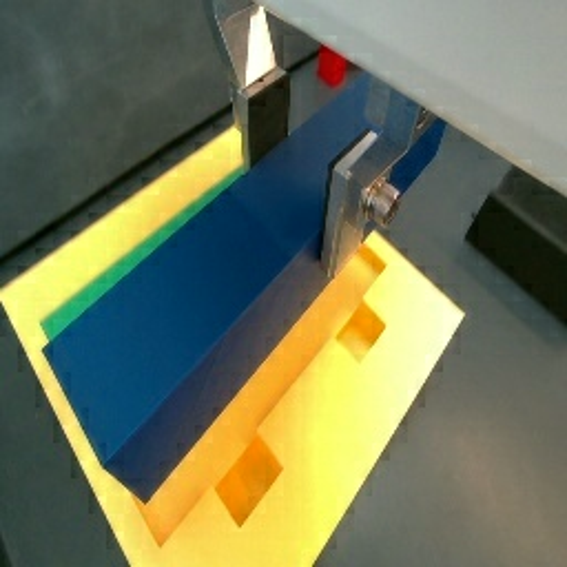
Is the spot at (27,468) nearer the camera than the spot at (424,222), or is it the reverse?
The spot at (27,468)

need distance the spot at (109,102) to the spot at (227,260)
29.5 centimetres

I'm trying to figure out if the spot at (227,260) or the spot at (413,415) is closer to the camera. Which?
The spot at (227,260)

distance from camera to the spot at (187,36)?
37.7 centimetres

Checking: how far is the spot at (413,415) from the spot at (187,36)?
36.4 centimetres

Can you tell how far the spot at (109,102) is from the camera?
33.9 centimetres

